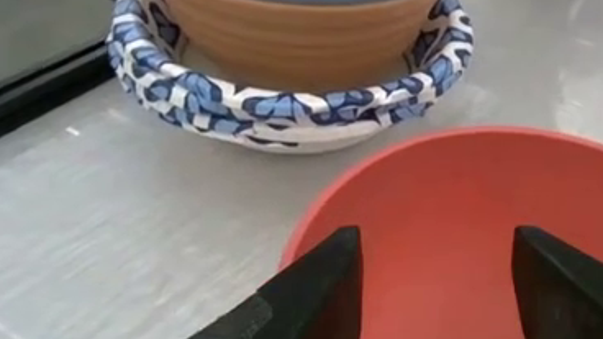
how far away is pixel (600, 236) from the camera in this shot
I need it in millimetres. Roughly 194 mm
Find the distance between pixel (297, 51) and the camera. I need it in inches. Roughly 9.5 in
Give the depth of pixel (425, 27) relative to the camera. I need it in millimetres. Roughly 303 mm
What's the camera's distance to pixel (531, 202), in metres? Roughly 0.204 m
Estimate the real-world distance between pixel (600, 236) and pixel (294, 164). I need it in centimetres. Roughly 16.3 cm
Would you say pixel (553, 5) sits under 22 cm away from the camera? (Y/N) N
